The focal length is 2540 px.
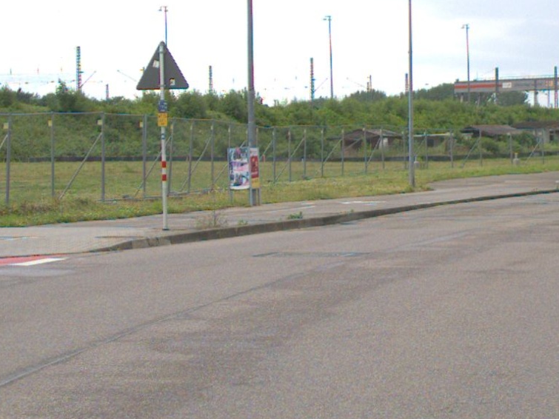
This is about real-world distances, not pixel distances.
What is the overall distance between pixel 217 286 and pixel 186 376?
26.1 ft

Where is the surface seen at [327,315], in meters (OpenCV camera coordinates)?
(0.37, 0.82, 19.64)

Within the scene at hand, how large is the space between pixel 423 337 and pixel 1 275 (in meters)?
7.58

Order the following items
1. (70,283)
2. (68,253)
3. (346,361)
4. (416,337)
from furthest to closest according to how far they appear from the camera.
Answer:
1. (68,253)
2. (70,283)
3. (416,337)
4. (346,361)

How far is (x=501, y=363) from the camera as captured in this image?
15.9 metres

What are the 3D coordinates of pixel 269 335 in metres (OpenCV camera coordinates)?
(-0.07, 0.88, 17.87)

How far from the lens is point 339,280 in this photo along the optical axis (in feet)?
78.3

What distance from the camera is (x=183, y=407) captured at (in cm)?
1327

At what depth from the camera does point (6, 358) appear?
16.1m

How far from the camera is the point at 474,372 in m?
15.2

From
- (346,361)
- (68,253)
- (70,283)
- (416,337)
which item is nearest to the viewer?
(346,361)

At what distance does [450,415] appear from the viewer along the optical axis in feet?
42.5

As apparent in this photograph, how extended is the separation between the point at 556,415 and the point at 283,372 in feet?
8.56

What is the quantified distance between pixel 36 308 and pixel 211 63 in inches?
725

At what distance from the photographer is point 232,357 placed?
640 inches

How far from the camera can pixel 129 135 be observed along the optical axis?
175 ft

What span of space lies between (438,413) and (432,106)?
57.0 m

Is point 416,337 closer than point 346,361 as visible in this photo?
No

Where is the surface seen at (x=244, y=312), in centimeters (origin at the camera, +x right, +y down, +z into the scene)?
(-27, 81, 2022)

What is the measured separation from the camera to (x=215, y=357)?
53.3 feet

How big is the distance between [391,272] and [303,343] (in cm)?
782

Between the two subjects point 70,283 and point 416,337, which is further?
point 70,283

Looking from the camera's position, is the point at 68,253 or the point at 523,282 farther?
the point at 68,253
